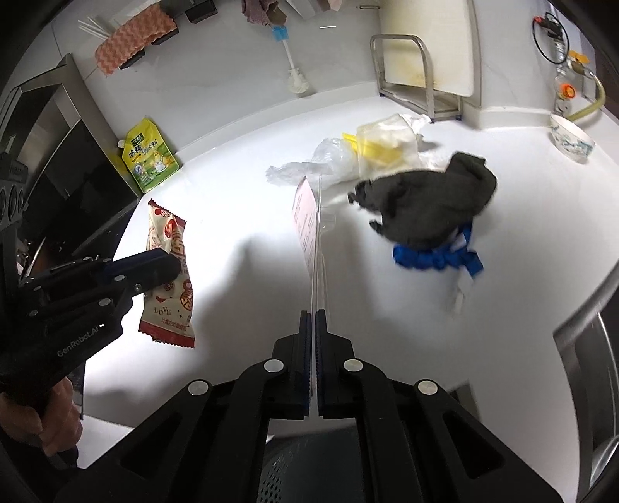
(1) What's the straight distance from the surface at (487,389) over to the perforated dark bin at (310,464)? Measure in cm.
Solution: That's roughly 13.5 centimetres.
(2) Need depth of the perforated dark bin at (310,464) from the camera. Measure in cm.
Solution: Around 12.1 centimetres.
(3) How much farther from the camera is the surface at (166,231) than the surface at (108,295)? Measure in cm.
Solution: The surface at (166,231) is farther by 7.6 centimetres.
